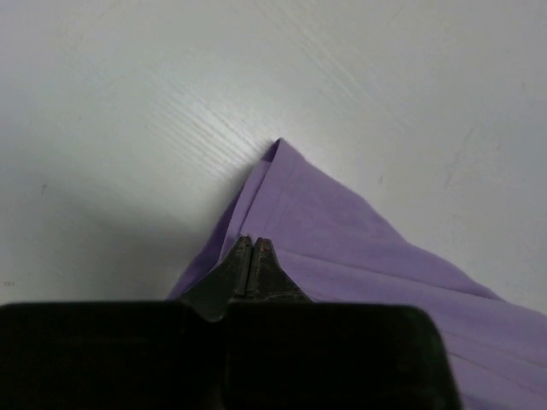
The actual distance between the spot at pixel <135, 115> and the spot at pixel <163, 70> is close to 0.04 meters.
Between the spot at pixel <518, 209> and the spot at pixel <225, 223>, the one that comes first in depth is the spot at pixel <225, 223>.
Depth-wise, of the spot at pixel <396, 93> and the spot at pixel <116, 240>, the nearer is the spot at pixel <116, 240>.
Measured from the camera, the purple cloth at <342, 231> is 0.25 meters away.
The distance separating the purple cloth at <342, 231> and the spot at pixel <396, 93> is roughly 0.12 meters.
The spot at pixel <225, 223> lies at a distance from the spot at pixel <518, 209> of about 0.27 meters.
